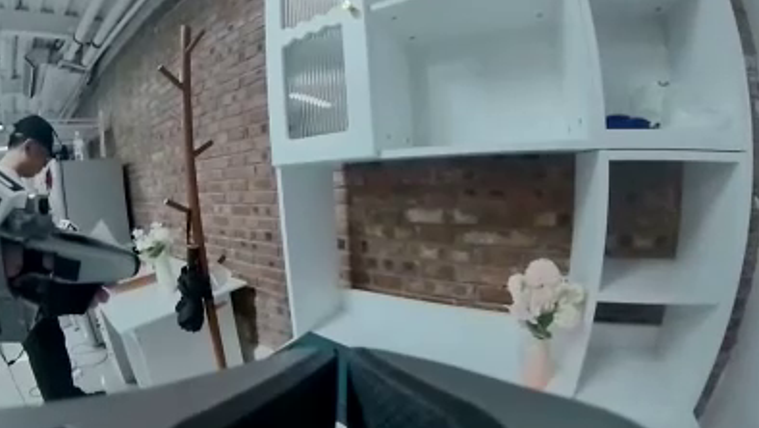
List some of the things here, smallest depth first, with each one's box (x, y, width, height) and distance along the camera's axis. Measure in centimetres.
1. white flower bouquet: [507, 258, 79, 81], 42.8 cm
2. pink flower vase: [520, 332, 35, 59], 50.2 cm
3. wooden coat rack: [158, 25, 67, 345], 78.1 cm
4. black bag: [175, 251, 37, 81], 82.4 cm
5. white desk: [96, 278, 151, 111], 93.8 cm
6. white flower bouquet: [131, 222, 42, 40], 112.3 cm
7. white refrigerator: [48, 158, 85, 89], 190.3 cm

